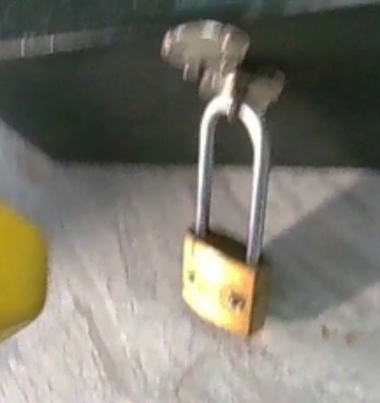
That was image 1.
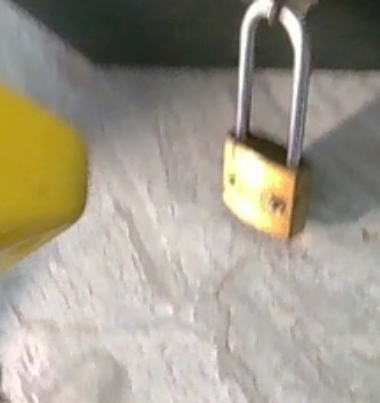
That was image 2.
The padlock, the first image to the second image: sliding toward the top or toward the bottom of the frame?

toward the top

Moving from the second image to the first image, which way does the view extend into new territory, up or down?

up

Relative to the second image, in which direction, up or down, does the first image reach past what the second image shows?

up

